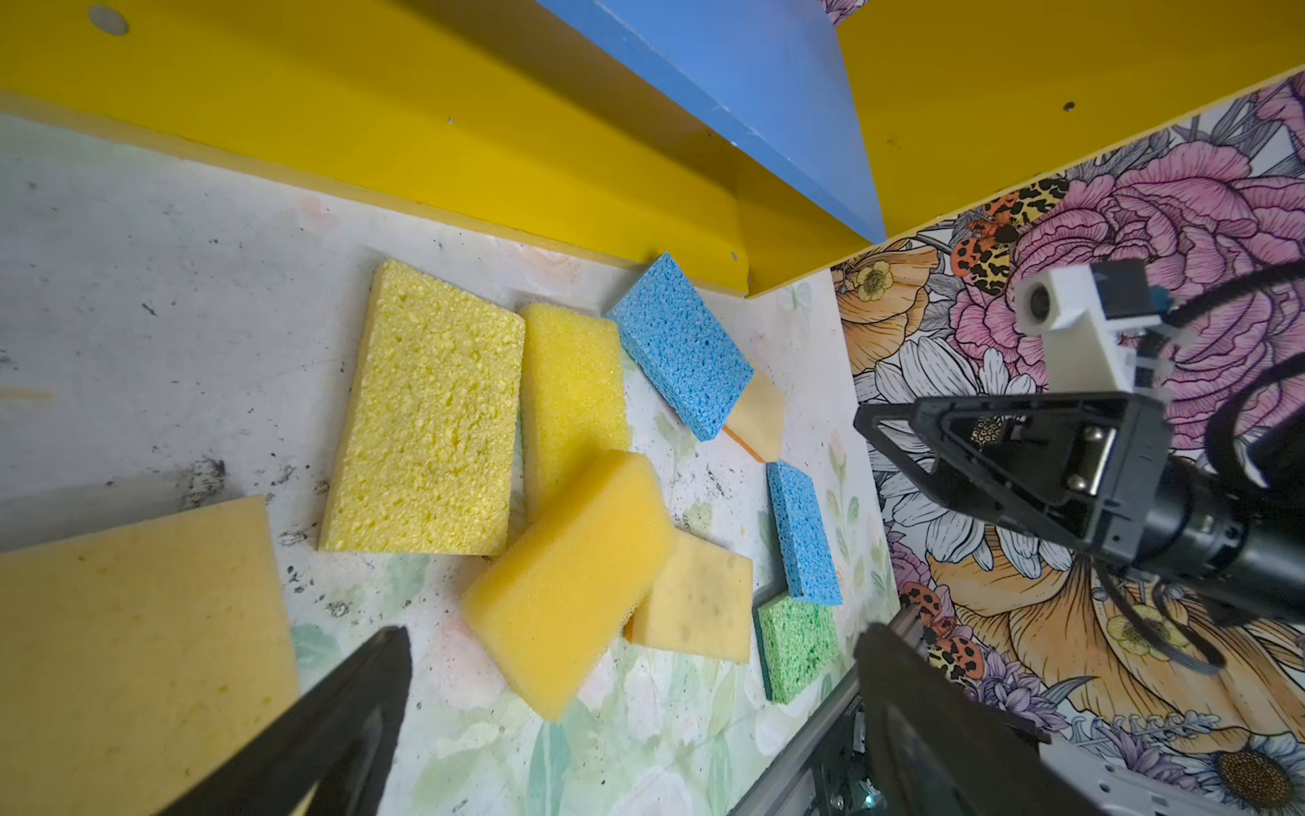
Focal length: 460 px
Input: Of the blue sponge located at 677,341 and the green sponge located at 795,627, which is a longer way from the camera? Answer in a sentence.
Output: Measured from the camera, the farther of the blue sponge located at 677,341 and the green sponge located at 795,627 is the green sponge.
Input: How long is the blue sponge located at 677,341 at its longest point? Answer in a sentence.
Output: The maximum extent of the blue sponge located at 677,341 is roughly 12.1 centimeters.
